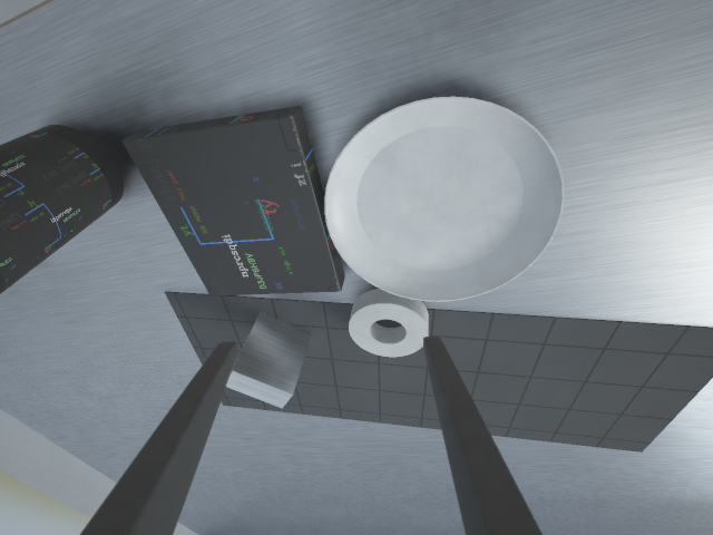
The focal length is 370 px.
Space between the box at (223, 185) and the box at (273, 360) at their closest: 38 millimetres
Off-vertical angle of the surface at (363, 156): 64 deg
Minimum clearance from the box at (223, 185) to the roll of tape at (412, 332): 24 millimetres
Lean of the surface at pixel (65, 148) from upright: 0 deg
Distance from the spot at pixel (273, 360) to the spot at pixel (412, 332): 125 millimetres
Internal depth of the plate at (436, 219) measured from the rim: 15 millimetres
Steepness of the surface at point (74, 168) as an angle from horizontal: 90 deg
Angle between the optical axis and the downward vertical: 40 deg
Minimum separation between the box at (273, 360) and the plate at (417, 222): 106 millimetres
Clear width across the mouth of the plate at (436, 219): 151 millimetres
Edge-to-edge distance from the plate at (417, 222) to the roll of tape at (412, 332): 7 millimetres
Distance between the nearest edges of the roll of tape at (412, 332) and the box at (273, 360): 49 millimetres
